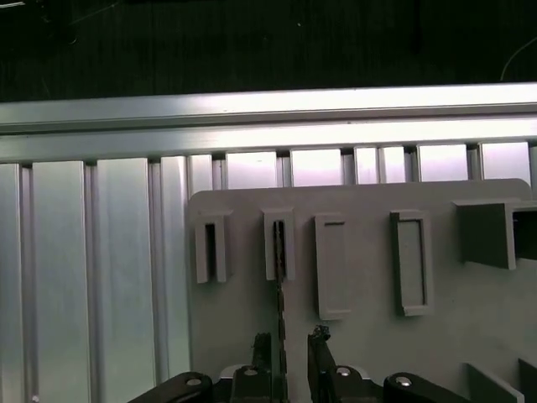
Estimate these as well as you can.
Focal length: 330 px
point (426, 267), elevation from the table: 20 mm
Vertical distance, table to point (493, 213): 38 mm
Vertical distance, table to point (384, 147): 0 mm
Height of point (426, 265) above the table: 20 mm
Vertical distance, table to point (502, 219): 43 mm
